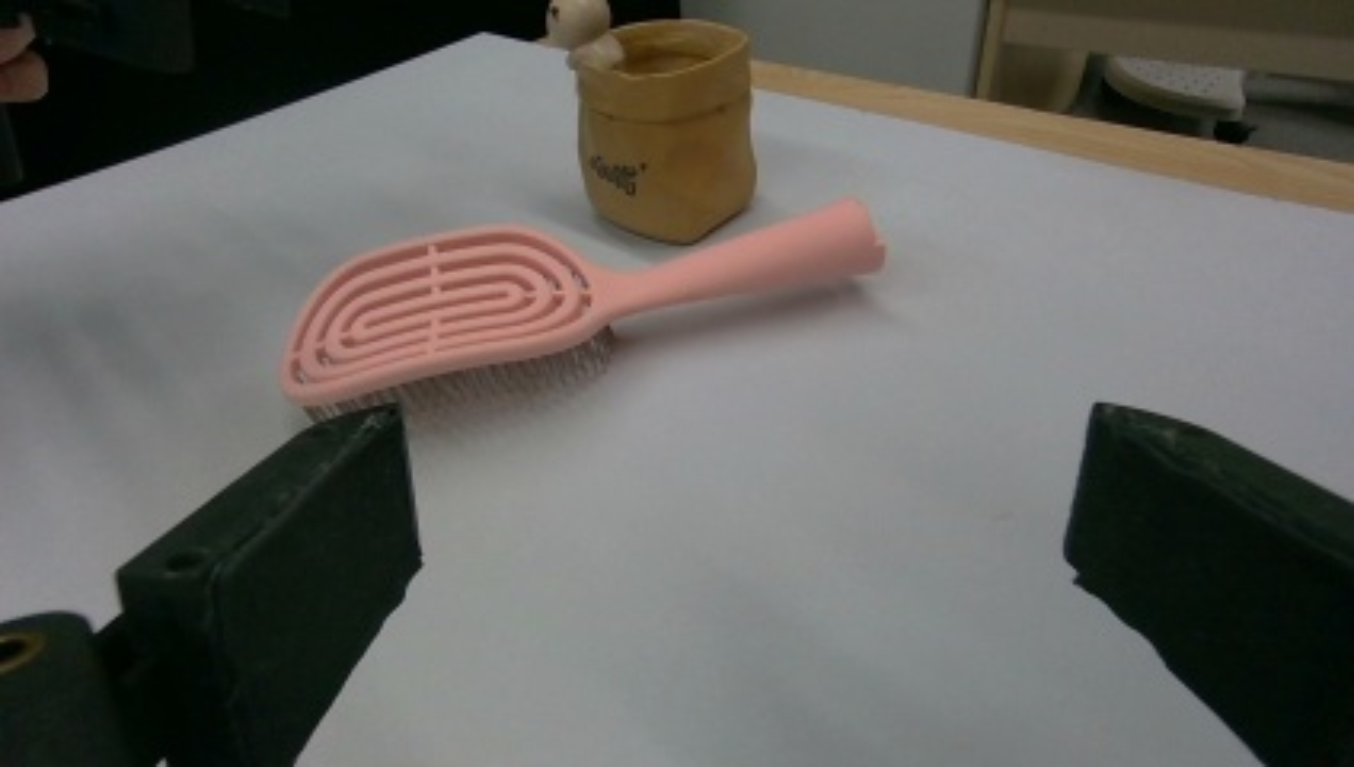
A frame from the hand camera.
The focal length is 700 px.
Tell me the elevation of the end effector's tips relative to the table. 0.085 metres.
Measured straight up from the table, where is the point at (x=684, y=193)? 0.027 metres.
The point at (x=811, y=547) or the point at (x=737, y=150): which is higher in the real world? The point at (x=737, y=150).
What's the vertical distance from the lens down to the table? 0.165 metres.
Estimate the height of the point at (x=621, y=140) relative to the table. 0.050 metres.
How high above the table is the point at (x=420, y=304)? 0.034 metres.
